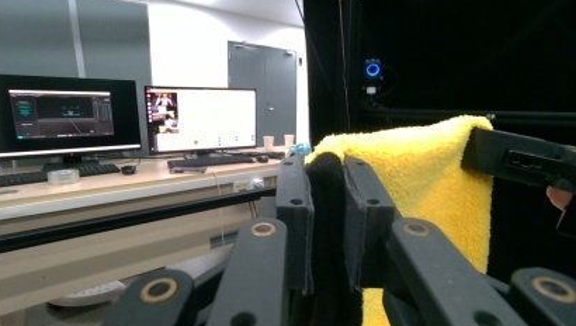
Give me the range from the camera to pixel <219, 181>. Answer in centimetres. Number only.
143.5

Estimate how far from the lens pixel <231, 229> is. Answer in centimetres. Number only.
154.9

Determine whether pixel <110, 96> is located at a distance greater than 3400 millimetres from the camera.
nope

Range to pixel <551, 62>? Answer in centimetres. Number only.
90.5

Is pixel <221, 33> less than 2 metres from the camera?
nope

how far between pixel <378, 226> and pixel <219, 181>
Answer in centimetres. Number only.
140.9

